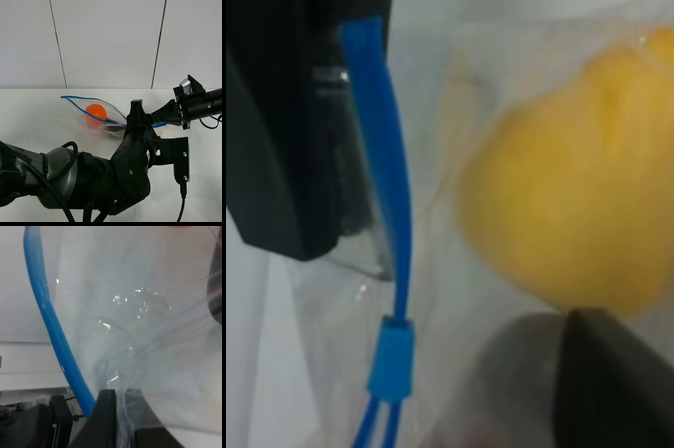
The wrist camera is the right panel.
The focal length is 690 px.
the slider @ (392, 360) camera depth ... 4.1 inches
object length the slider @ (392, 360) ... 0.5 inches
